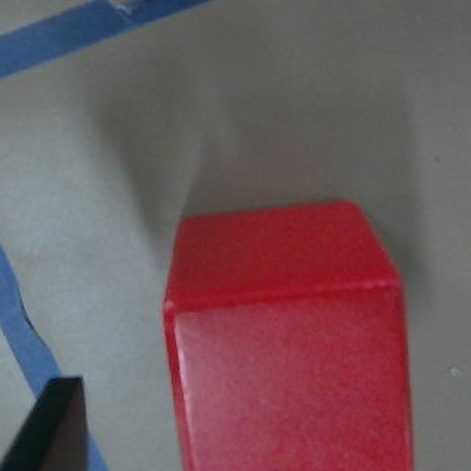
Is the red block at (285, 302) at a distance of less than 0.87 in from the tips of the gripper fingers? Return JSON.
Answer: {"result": false}
